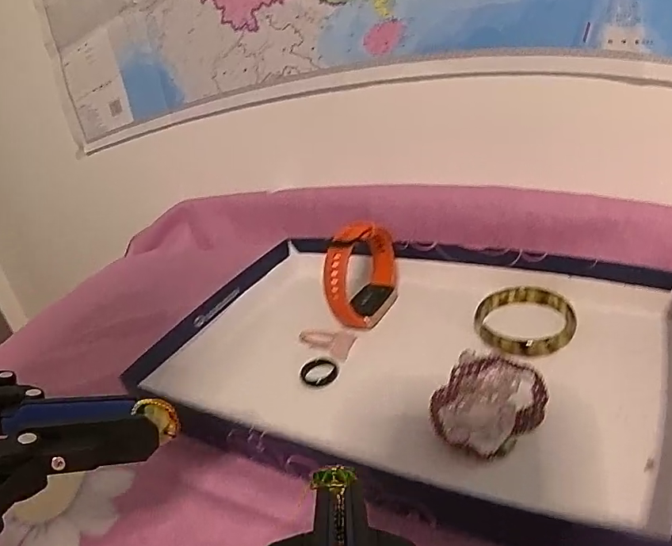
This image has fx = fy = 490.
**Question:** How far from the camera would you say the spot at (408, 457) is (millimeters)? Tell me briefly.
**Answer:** 210 mm, roughly.

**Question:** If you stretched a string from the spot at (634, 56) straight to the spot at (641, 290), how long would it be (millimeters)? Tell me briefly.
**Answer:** 169 mm or so.

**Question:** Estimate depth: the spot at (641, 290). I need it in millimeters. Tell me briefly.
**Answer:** That's 257 mm.

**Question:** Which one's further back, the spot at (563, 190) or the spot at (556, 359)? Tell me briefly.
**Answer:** I think the spot at (563, 190).

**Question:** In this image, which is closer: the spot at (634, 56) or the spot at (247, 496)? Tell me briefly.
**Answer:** That would be the spot at (247, 496).

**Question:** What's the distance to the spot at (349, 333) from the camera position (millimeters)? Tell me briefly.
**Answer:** The depth is 305 mm.

